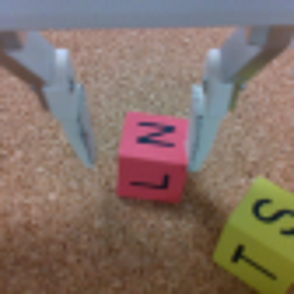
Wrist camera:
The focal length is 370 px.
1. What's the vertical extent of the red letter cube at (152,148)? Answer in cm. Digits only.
3.7
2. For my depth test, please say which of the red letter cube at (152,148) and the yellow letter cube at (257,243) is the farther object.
red letter cube
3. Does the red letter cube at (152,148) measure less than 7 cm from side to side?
yes
